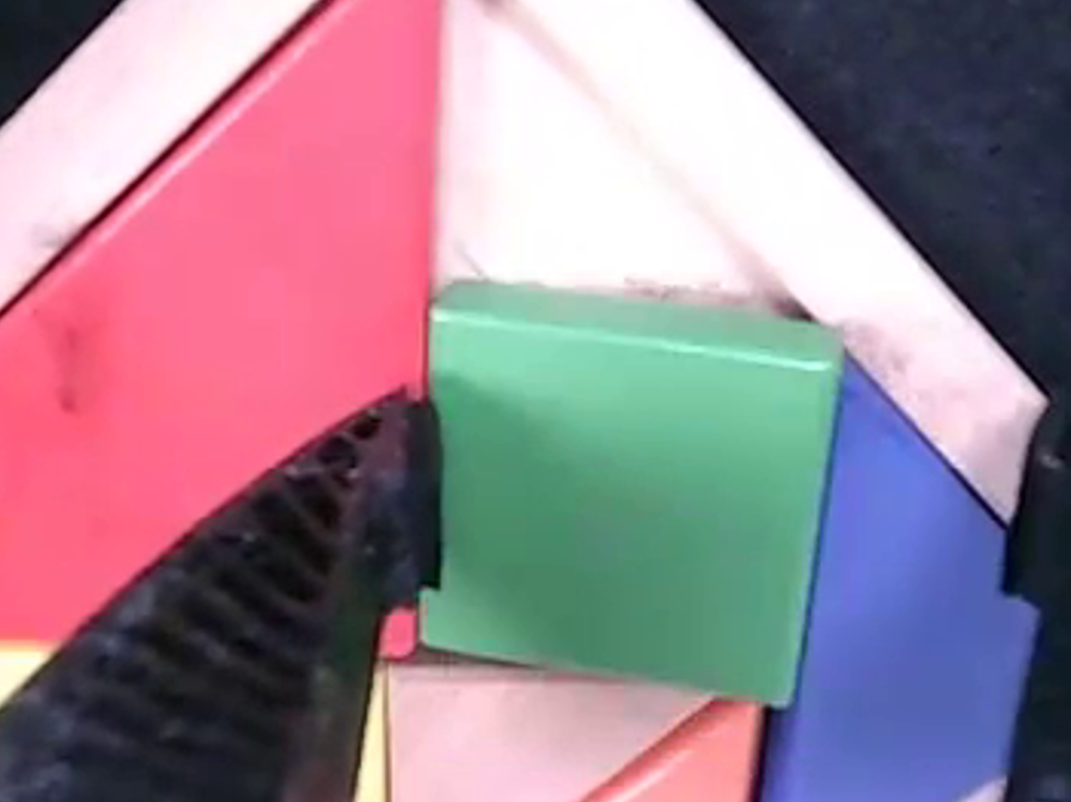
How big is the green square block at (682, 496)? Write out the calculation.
Real size: about 3.5 cm
Opposite edges: (445, 461), (817, 516)
Size in the image = sqrt((817 - 445)^2 + (516 - 461)^2) = 376 px
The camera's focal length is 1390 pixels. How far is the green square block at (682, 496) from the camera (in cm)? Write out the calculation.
Distance = focal length * real size / size in the image = 1390 * 3.5 / 376 = 12.9 cm
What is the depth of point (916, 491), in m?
0.134
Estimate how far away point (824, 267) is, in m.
0.131
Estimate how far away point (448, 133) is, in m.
0.127
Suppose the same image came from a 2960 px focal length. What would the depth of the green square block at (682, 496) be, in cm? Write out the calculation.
Distance = focal length * real size / size in the image = 2960 * 3.5 / 376 = 27.6 cm
